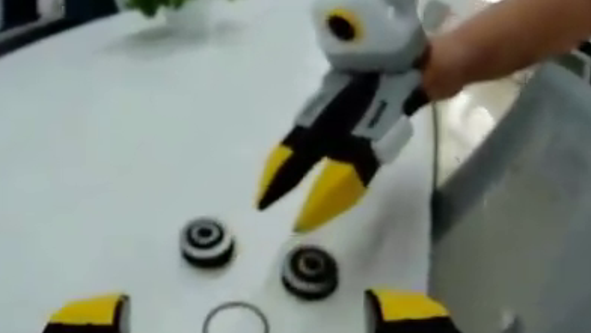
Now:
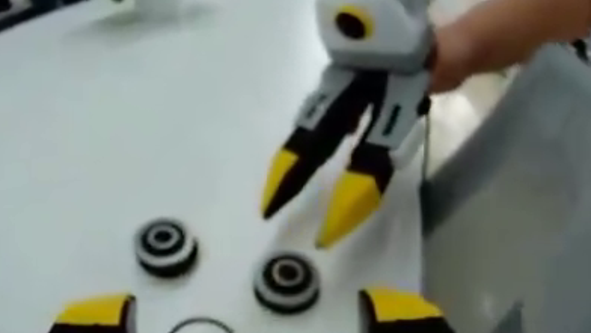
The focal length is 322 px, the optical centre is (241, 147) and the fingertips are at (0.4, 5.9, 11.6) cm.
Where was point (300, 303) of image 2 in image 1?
[322, 290]
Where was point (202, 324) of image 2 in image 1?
[237, 308]
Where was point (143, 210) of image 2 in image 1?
[177, 212]
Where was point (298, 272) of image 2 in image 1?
[319, 263]
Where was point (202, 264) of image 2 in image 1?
[238, 256]
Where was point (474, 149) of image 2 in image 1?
[482, 158]
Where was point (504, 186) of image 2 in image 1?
[509, 193]
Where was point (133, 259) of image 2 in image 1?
[178, 253]
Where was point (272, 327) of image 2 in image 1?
[297, 311]
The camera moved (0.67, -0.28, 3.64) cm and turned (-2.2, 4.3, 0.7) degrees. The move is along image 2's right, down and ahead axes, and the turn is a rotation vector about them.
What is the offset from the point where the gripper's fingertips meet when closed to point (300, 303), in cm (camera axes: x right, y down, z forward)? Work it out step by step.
Match in image 1: (322, 290)
Lens distortion: significant, but it mostly cancels in the depth
Corrected for the turn = (322, 290) rotated by (2.2, -4.3, -0.7) degrees = (297, 273)
Shift in y = 273 − 303 = -30 px
Pixels from centre = 273 − 147 = 126 px
Depth = (focal length × move down − pixels from centre × move ahead) ÷ shift = (322 × (-0.28) − 126 × 3.64) ÷ (-30) = (-90.16 − 458.64) ÷ (-30) = -548.8 ÷ (-30) = 18.3 cm
Right of the camera ≈ 3.7 cm
Down from the camera ≈ 9.8 cm
From the fingertips = (right, down, depth) − fingertips = (3.7, 9.8, 18.3) − (0.4, 5.9, 11.6) = (3.3, 3.9, 6.7) cm
Between the fingers? no
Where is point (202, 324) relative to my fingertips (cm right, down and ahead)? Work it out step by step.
Match in image 1: (237, 308)
Lens distortion: too large to triangulate
Depth ≈ 17.4 cm
Right of the camera ≈ -2.4 cm
Down from the camera ≈ 10.8 cm
From the fingertips = (right, down, depth) − fingertips = (-2.4, 10.8, 17.4) − (0.4, 5.9, 11.6) = (-2.8, 4.9, 5.8) cm
Between the fingers? no
